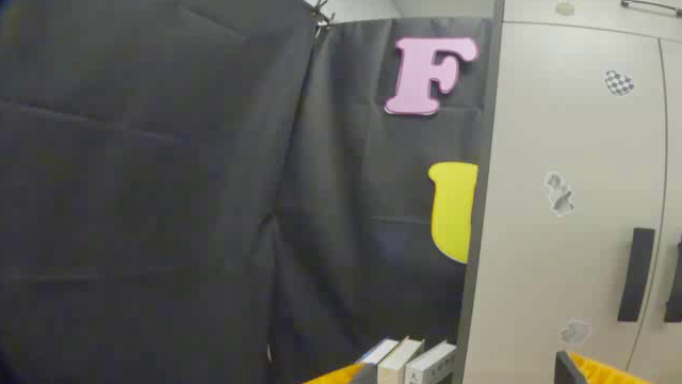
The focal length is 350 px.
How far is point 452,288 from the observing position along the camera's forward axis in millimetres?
1037

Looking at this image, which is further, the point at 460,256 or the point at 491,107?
the point at 460,256

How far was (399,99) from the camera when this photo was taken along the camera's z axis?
1.183 metres

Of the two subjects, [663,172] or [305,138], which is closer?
[663,172]

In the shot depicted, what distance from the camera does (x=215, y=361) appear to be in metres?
0.943

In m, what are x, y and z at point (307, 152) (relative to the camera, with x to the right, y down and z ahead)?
(-0.127, -0.161, 1.236)

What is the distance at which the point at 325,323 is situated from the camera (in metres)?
1.189

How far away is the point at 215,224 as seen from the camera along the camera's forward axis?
102.1 centimetres

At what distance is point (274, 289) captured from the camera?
1232mm

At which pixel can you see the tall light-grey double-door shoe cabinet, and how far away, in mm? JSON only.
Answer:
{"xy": [623, 212], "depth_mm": 377}

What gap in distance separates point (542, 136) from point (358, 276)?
2.872 ft

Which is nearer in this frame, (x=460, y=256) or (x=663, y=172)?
(x=663, y=172)

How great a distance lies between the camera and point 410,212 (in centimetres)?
111.1

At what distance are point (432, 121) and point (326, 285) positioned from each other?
0.759 metres

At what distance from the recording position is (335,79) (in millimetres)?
1291

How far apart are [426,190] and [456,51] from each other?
1.949 feet

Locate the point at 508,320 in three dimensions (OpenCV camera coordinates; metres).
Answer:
(0.256, 0.242, 0.465)

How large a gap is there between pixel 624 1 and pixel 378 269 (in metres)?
1.114
